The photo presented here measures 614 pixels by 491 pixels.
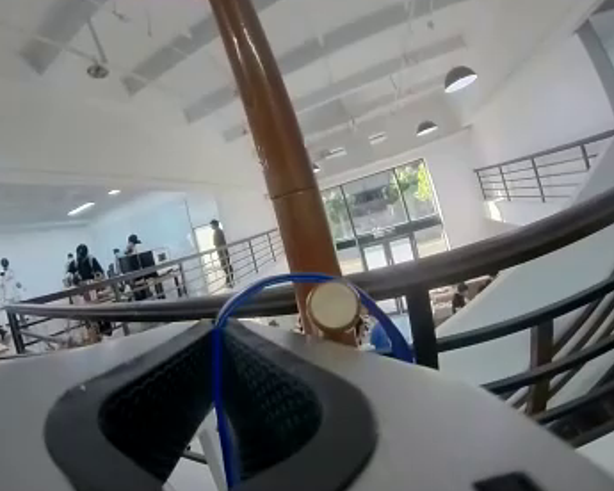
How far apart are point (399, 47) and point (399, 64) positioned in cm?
38.8

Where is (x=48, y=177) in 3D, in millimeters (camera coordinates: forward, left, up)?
(2244, 3143, 744)

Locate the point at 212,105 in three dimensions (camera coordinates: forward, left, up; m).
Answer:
(4.140, 1.583, 2.485)

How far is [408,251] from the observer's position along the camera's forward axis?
6618 mm

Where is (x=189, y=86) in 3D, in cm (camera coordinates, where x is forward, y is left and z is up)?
(352.9, 178.2, 256.3)

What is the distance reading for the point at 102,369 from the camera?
0.188ft

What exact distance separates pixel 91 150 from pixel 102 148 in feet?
0.578

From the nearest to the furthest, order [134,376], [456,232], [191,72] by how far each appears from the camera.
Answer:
[134,376] → [191,72] → [456,232]

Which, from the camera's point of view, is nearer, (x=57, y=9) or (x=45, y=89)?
(x=57, y=9)

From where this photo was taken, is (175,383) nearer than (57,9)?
Yes

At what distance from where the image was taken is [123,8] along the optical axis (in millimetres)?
1610

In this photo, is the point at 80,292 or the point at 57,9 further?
the point at 80,292

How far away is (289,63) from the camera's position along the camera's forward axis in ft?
12.430

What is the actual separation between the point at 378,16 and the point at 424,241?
4.721m

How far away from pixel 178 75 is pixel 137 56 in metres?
0.824

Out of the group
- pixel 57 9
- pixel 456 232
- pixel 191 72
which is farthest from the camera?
pixel 456 232

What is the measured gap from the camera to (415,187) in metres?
6.183

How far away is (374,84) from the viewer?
196.92 inches

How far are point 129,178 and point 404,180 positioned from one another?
18.844 ft

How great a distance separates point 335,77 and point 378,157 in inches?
90.20

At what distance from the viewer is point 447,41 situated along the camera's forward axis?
4101 mm

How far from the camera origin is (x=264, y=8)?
242.4 cm

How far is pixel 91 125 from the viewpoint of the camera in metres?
2.658
